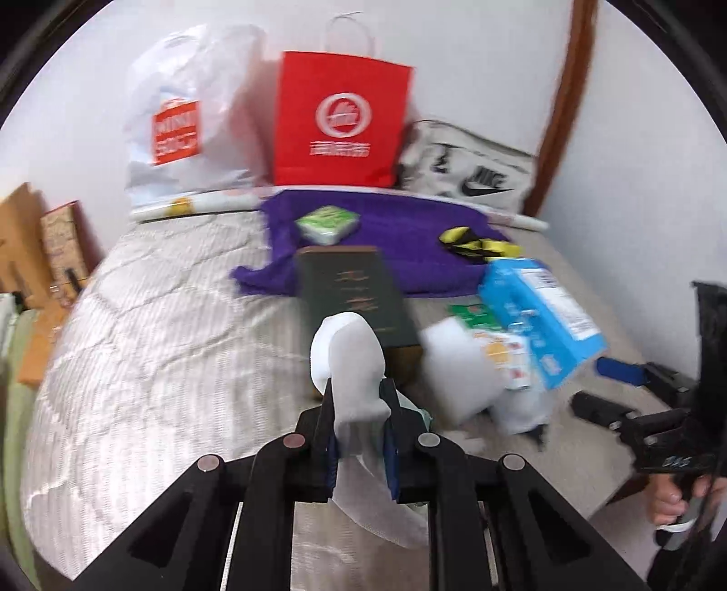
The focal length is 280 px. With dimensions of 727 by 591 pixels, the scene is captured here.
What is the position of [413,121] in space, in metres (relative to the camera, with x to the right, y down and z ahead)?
(0.108, -0.390, 0.454)

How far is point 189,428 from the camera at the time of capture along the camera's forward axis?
0.555ft

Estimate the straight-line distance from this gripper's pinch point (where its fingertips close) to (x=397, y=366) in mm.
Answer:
66

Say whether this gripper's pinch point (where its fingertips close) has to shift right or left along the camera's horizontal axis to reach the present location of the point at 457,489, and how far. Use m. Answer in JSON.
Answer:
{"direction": "right", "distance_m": 0.024}

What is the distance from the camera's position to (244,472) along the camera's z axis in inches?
2.62

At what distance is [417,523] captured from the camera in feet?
0.31

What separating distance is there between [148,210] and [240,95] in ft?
0.77

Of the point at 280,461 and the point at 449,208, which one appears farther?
the point at 449,208

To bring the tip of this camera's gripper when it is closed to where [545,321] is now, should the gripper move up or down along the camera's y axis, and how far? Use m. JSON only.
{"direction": "up", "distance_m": 0.029}

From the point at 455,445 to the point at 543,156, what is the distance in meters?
0.88

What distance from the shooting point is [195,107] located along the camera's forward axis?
0.27 metres

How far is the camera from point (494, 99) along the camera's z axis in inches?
18.66

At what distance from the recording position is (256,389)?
20.4 cm

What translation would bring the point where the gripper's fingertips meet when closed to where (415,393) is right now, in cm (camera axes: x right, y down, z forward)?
(4.7, 2.9, 9.0)

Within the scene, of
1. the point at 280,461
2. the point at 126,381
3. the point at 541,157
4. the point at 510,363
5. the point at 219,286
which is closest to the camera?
the point at 280,461

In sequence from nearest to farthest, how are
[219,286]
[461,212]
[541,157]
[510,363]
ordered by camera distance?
[510,363] < [219,286] < [461,212] < [541,157]

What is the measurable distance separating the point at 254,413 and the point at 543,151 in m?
0.91

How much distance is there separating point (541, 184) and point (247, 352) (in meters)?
0.87

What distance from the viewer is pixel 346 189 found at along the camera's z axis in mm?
422

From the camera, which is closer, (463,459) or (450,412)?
(463,459)

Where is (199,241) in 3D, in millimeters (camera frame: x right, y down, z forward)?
(-223, -104, 334)

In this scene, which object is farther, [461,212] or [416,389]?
[461,212]

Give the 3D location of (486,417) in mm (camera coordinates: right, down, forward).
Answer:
(111, 88, 215)

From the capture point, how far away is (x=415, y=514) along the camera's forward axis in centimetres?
10.0

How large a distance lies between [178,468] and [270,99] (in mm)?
534

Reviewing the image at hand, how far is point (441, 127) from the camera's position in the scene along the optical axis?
17.34 inches

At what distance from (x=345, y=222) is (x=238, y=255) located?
14.6 centimetres
